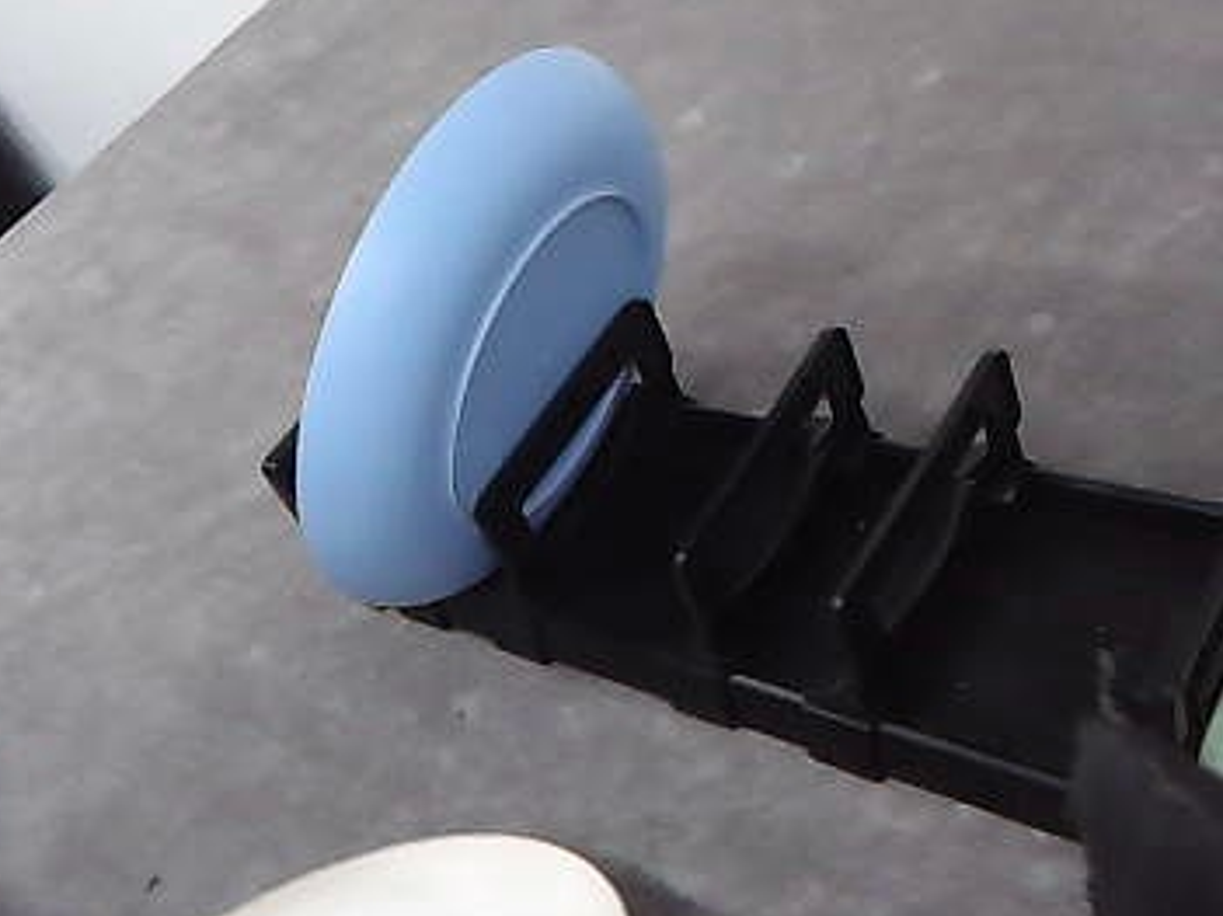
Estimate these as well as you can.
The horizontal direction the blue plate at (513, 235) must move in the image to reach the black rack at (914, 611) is right.
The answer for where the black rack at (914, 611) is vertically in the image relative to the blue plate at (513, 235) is down.
